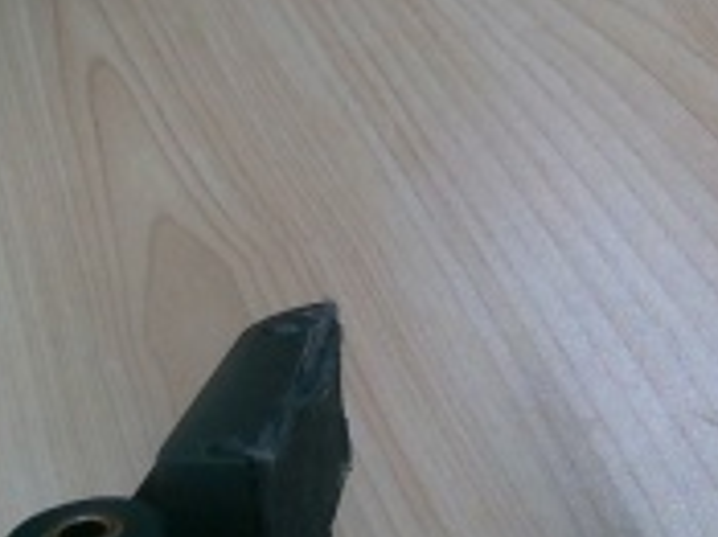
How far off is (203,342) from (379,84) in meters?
0.076

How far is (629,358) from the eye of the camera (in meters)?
0.169

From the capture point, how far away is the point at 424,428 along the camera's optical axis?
17.3 cm

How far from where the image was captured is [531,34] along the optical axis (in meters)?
0.218

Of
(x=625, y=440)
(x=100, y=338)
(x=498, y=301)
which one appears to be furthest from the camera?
(x=100, y=338)

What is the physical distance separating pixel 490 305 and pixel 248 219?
62 mm

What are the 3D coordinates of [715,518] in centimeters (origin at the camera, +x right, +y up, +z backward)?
(6.3, -4.4, -14.9)

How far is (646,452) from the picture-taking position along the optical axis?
0.519 feet

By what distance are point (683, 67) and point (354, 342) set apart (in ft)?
0.325

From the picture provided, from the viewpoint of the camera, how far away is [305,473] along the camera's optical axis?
0.079 m

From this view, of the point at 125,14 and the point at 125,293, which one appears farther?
the point at 125,14

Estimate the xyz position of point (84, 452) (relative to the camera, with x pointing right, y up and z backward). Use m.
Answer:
(-0.055, -0.038, -0.190)

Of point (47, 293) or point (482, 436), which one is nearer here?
point (482, 436)

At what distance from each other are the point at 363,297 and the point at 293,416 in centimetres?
11.5

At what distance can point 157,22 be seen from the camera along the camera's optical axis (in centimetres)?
25.2

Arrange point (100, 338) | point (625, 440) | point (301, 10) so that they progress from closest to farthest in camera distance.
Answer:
point (625, 440)
point (100, 338)
point (301, 10)

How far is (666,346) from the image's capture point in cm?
16.8

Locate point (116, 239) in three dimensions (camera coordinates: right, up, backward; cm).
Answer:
(-5.5, 0.6, -21.7)

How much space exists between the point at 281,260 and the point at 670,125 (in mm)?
92

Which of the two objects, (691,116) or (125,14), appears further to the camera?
(125,14)

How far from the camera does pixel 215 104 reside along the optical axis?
0.232m

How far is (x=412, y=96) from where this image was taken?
21.7cm

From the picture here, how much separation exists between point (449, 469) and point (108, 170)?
116 millimetres
